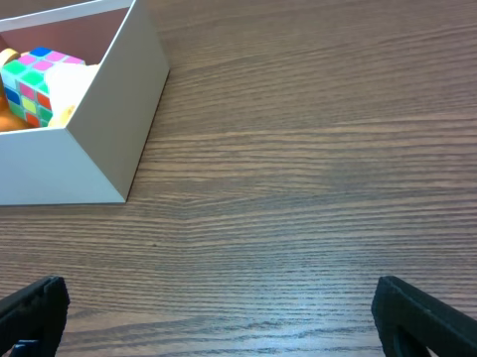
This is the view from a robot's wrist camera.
How big a vertical shift, in the tool frame, aims the gripper at the cube seen at (23, 72)? Up by 0.04m
right shift needed to reach the cube seen at (23, 72)? Nope
if the hand moves 0.09m straight ahead, does it still fall short of the orange toy seen at (1, 120) Yep
